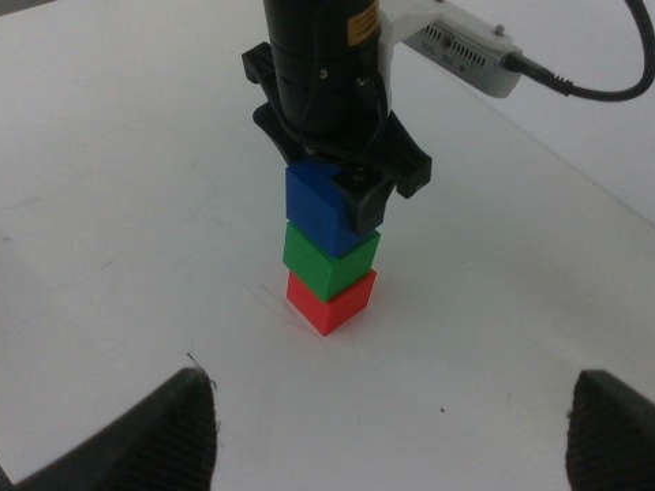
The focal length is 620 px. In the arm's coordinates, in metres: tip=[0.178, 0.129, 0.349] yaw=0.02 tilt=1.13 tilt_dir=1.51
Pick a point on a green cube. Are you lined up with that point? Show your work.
Green cube: at (328, 273)
Spot straight below the gripper: below the picture
Gap right in the picture ≈ 0.010 m
Gap up in the picture ≈ 0.238 m
Picture right, in the arm's axes = (cos(yaw), sin(yaw)) = (cos(0.02), sin(0.02)) = (1.000, 0.020)
Picture up, in the arm's axes = (-sin(yaw), cos(yaw)) = (-0.020, 1.000)
Move = gap right * picture right + gap up * picture up = 0.010 * (1.000, 0.020) + 0.238 * (-0.020, 1.000) = (0.005, 0.238) m
New position = tip + move = (0.178, 0.129) + (0.005, 0.238) = (0.183, 0.367) m
Distance to move = sqrt(0.005^2 + 0.238^2) = 0.238 m
Lined up (within 0.02 m)? 0.238 >= 0.02, so no
